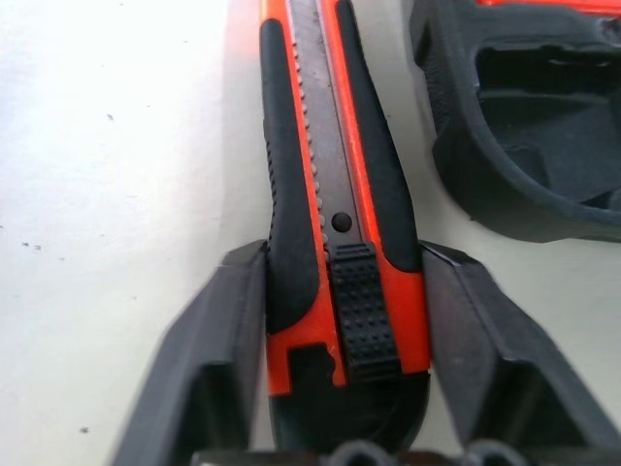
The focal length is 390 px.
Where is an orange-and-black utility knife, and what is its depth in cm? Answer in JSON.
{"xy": [347, 340], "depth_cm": 8.4}
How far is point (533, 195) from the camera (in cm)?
8.3
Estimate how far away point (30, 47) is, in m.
0.114
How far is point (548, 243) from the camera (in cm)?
11.1
